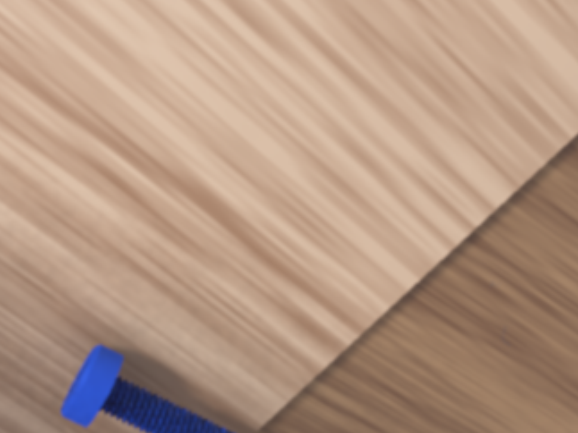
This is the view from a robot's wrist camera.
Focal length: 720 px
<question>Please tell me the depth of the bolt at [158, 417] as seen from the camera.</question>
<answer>~7 inches</answer>
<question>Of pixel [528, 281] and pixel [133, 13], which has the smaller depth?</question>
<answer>pixel [133, 13]</answer>
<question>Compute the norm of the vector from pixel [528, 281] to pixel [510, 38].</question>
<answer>~2 inches</answer>
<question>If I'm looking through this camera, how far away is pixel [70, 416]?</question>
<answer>~6 inches</answer>
